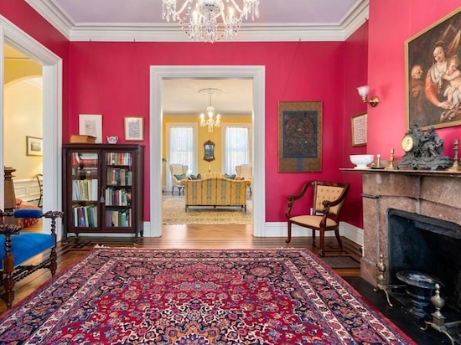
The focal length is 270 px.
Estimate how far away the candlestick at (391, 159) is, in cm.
236.9
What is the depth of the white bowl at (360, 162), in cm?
270.7
